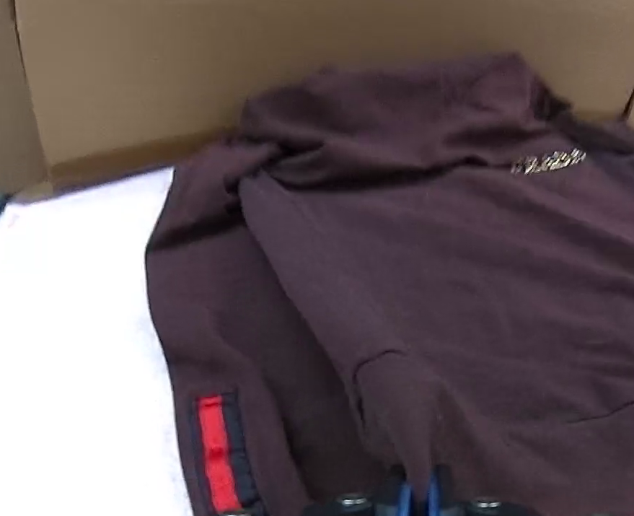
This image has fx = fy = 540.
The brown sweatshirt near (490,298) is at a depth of 30.1cm.
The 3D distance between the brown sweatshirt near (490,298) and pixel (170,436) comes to 19.2cm.
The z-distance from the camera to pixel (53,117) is 46.0cm.
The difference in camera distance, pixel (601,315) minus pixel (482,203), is -10.2cm.
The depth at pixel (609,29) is 50.3cm.
